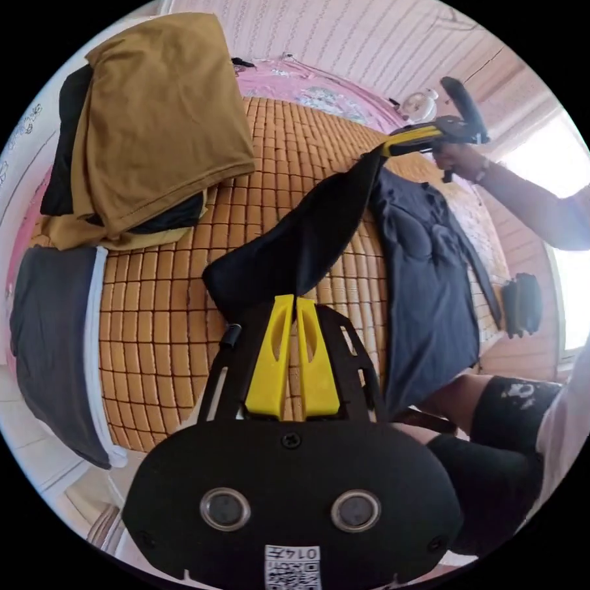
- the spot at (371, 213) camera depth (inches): 13.4
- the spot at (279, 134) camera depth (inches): 12.9
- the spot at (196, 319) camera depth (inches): 8.3
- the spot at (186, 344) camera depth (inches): 7.9
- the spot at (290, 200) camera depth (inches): 11.2
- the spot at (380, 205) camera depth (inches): 13.0
